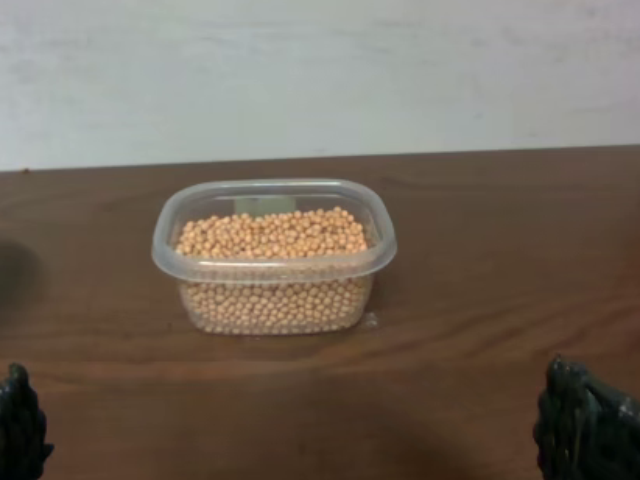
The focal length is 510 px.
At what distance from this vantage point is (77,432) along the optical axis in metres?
0.274

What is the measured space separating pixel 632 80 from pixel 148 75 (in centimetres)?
57.0

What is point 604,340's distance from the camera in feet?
1.169

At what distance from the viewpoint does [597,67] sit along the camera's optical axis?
0.617m

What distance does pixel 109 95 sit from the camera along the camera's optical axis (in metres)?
0.542

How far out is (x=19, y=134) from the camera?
1.792 ft

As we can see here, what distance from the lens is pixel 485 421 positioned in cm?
29.3

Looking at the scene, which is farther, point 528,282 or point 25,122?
point 25,122

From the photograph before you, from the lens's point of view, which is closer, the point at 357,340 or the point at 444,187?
the point at 357,340

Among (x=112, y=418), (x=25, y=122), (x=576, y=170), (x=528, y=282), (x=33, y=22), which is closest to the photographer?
(x=112, y=418)

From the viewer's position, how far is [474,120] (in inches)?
24.67

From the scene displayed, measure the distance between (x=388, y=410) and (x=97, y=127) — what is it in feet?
1.487

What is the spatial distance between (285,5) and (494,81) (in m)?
0.259

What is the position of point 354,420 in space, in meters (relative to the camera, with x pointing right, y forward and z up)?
(0.019, 0.290, -0.102)

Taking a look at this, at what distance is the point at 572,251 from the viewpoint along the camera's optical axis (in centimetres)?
45.2

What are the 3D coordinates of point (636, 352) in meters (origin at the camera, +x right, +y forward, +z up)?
(0.208, 0.347, -0.074)

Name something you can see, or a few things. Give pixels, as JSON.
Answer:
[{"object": "clear plastic tub", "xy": [274, 256]}]

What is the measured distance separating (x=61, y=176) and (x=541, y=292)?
0.505 m
